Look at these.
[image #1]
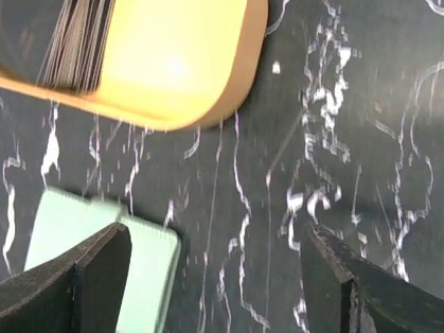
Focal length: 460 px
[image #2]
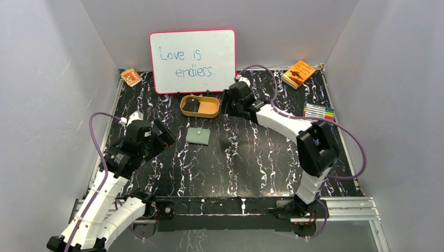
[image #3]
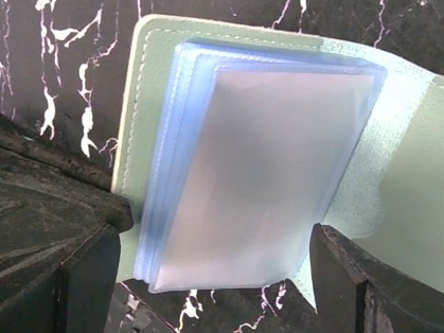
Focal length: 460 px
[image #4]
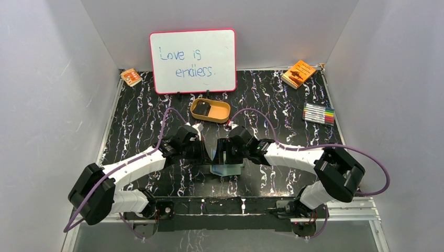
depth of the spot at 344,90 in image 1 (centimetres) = 23.8
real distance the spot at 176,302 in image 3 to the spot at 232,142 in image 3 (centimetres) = 14.7
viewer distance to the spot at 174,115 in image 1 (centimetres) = 26.9
